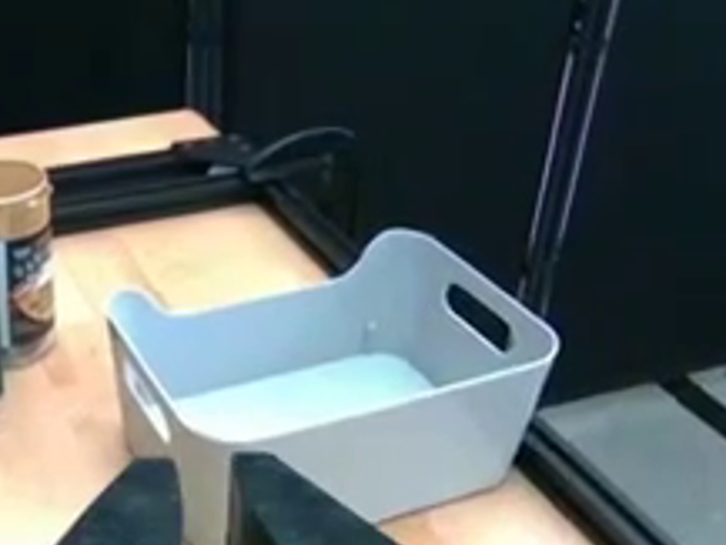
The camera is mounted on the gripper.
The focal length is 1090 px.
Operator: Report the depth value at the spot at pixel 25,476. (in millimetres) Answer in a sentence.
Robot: The spot at pixel 25,476 lies at roughly 532 millimetres from the camera.
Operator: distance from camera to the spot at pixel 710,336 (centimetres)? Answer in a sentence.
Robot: The depth of the spot at pixel 710,336 is 213.6 centimetres.
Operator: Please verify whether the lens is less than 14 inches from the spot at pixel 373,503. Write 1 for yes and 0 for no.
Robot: 0
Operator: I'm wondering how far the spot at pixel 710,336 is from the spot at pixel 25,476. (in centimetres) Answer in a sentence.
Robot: The actual distance between the spot at pixel 25,476 and the spot at pixel 710,336 is close to 177.9 centimetres.
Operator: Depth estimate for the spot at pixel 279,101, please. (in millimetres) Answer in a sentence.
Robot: From the viewpoint of this photo, the spot at pixel 279,101 is 1514 millimetres away.
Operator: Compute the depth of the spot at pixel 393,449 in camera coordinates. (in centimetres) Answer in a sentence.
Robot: The range from the camera to the spot at pixel 393,449 is 51.0 centimetres.
